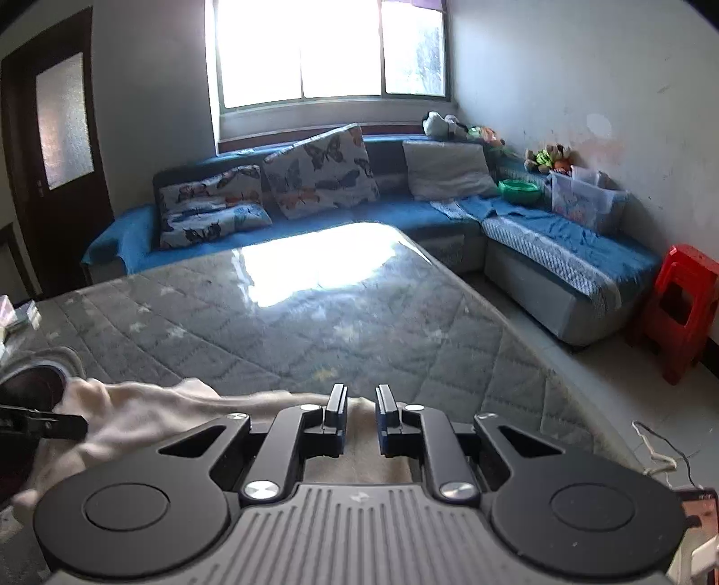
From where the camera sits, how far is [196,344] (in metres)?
0.323

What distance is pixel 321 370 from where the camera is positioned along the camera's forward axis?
0.944 feet

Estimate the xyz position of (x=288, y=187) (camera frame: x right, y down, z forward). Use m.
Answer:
(-0.409, -0.707, 1.782)

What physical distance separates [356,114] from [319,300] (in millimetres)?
2616

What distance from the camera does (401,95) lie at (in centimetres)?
253.4

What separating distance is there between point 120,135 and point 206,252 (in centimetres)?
117.2

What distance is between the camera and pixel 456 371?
0.910 feet

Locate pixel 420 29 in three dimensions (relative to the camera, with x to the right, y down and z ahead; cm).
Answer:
(56.2, -263.1, 224.3)

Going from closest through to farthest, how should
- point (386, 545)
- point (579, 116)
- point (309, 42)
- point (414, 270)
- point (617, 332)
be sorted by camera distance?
point (386, 545), point (414, 270), point (617, 332), point (579, 116), point (309, 42)

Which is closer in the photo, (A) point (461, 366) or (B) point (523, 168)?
(A) point (461, 366)

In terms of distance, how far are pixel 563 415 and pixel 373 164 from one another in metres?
2.024

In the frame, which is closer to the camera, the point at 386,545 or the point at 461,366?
the point at 386,545

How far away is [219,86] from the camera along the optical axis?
2067 mm

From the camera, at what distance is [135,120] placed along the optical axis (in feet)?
4.814

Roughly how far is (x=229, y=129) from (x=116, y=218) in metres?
1.097

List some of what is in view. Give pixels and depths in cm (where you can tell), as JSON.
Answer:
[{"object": "red stool", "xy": [683, 306]}, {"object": "garment", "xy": [148, 410], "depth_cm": 19.5}]

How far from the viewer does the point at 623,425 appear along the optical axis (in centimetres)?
90.4

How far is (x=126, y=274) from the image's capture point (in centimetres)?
114.2
